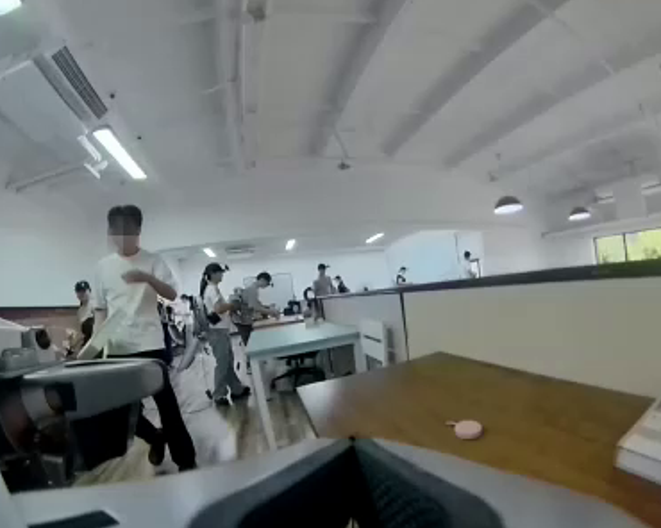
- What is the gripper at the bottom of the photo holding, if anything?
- nothing that can be seen
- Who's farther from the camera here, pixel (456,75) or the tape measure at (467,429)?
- Pixel (456,75).
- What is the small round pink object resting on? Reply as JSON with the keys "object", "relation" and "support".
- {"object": "small round pink object", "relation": "on", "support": "brown wooden table"}
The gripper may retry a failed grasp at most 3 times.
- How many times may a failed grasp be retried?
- A failed grasp may be retried at most 3 times.
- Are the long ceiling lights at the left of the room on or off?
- switched on
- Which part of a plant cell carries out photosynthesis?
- the chloroplast
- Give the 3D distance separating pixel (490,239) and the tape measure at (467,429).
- 5.55 metres.
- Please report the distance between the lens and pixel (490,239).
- 4.98 metres.
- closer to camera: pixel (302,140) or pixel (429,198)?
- Pixel (302,140).
